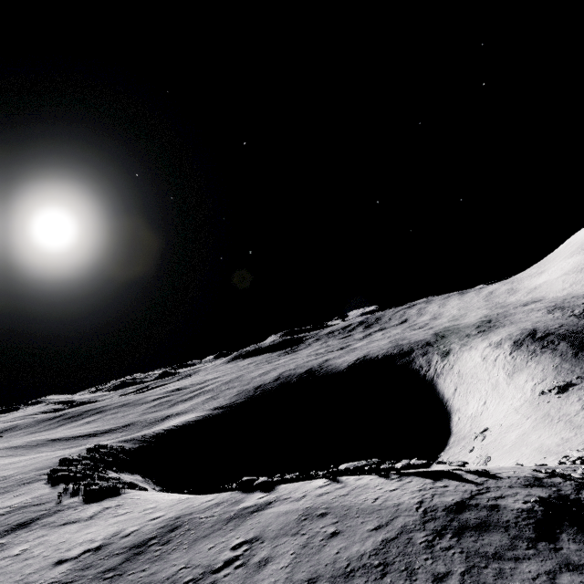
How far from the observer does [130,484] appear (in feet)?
115

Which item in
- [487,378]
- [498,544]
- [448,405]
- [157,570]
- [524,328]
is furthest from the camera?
[524,328]

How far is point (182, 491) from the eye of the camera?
4800 centimetres

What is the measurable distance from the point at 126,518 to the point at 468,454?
52726 mm

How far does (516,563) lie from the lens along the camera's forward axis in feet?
31.7

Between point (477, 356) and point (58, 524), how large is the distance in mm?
80157

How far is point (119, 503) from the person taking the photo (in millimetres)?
24281

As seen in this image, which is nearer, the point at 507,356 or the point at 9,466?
the point at 9,466

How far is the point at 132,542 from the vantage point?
15539 mm

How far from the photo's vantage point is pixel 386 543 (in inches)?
444

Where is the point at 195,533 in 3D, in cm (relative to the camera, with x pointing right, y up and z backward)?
(-491, -1231, -1490)

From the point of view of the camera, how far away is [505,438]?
4706 centimetres

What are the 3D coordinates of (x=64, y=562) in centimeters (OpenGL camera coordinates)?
(-1194, -1419, -1531)

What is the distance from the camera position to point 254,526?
14164 millimetres

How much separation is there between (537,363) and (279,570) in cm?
6662

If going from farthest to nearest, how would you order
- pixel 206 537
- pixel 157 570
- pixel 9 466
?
pixel 9 466
pixel 206 537
pixel 157 570

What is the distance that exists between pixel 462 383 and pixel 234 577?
238 ft

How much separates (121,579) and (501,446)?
5300 centimetres

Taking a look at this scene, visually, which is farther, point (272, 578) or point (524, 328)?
point (524, 328)

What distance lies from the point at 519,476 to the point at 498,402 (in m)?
50.7

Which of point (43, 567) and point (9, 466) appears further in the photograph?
point (9, 466)

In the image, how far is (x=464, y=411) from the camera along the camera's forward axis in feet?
205

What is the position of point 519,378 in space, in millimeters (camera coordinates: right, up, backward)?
(44369, -16805, -56906)
